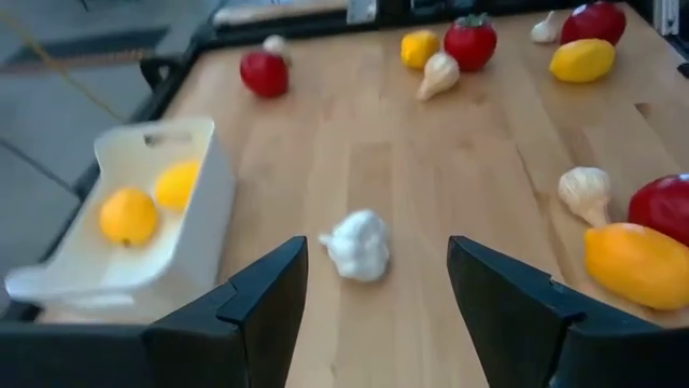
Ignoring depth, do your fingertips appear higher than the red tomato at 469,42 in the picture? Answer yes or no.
No

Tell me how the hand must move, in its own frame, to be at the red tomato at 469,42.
Right by 0.148 metres, up by 0.091 metres, forward by 0.399 metres

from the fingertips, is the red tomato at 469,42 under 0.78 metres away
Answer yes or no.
Yes

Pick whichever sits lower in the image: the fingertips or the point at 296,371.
The point at 296,371

